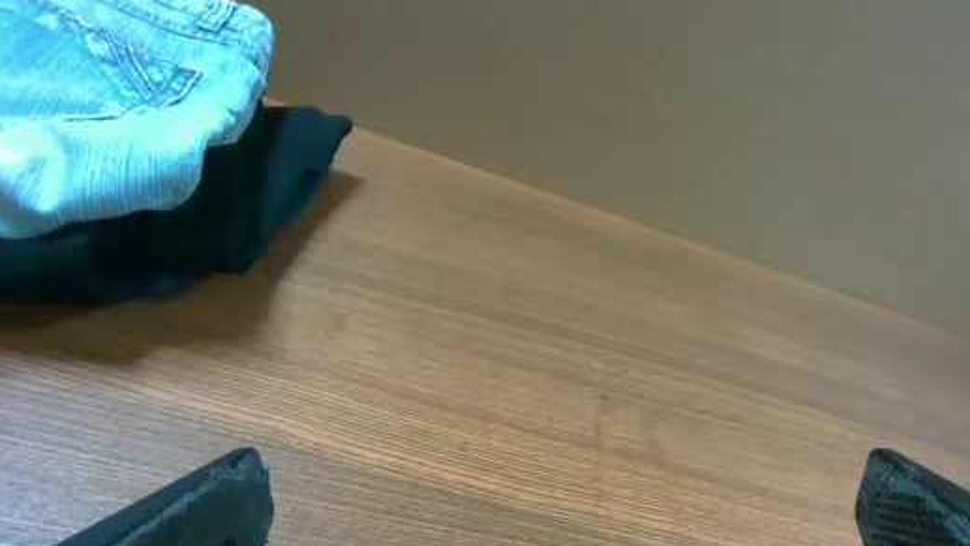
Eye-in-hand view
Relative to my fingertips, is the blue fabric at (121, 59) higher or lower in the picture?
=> higher
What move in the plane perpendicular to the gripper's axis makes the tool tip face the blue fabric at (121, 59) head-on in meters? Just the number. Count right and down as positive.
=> (-0.261, -0.025)
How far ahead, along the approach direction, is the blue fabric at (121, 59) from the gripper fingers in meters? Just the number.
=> 0.295
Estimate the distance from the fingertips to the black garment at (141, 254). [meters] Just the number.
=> 0.280
